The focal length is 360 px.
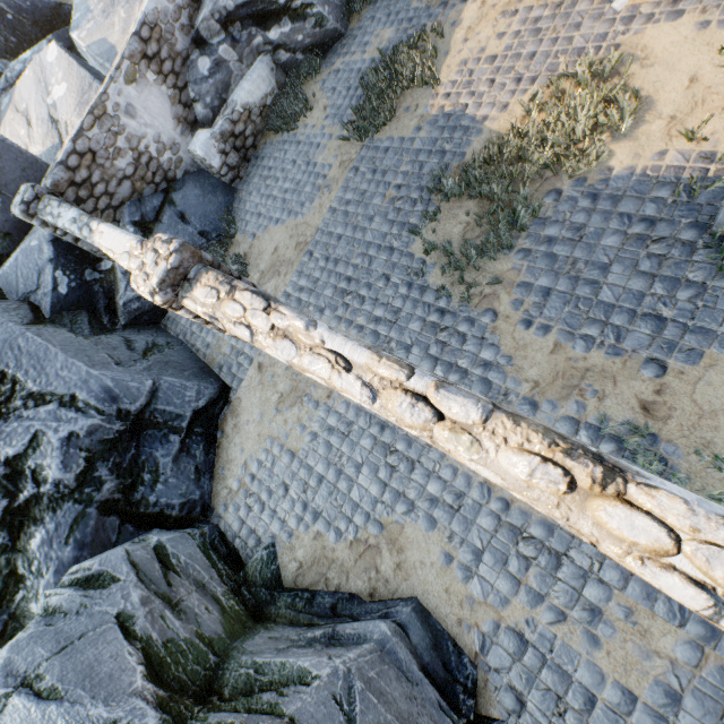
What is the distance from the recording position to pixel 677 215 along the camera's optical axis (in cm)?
449

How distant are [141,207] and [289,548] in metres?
8.14

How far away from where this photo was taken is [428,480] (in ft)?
16.5

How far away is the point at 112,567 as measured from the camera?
4.59m

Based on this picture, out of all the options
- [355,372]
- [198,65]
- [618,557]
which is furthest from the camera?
[198,65]

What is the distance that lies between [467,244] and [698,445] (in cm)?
384

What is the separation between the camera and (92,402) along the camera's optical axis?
5766 millimetres

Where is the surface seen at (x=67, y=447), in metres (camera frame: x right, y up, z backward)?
(-4.54, -1.32, -5.58)

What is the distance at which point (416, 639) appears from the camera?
4.27 m

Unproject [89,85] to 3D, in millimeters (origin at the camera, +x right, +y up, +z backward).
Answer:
(-6952, 7068, -9250)

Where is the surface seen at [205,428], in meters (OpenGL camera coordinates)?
(-3.07, -1.30, -7.10)

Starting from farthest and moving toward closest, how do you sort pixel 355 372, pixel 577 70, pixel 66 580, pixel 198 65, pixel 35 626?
pixel 198 65 > pixel 577 70 > pixel 66 580 > pixel 35 626 > pixel 355 372

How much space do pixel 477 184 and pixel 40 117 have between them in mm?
12346

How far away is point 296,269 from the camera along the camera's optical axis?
7516 millimetres

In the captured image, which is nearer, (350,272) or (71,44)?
(350,272)

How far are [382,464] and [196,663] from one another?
313 centimetres

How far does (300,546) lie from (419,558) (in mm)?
1965

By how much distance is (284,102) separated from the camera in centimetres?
920

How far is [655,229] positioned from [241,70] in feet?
31.7

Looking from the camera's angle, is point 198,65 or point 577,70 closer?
point 577,70

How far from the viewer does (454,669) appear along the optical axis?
13.6 feet

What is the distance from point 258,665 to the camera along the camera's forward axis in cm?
393

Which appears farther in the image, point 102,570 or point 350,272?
point 350,272
